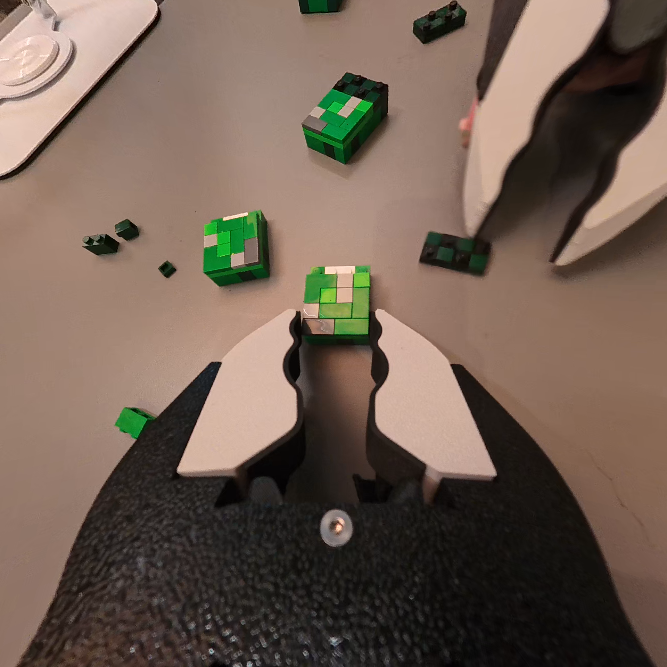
line length the grey bench at (180, 162) to the longer block at (344, 117) (centimeters) ... 12.3
range to the spot at (205, 132) (centimeters) ... 20.9
depth to the bright green brick at (133, 422) (centimeters) ... 14.2
the longer block at (344, 117) depth from viewpoint (centimeters) ... 17.0
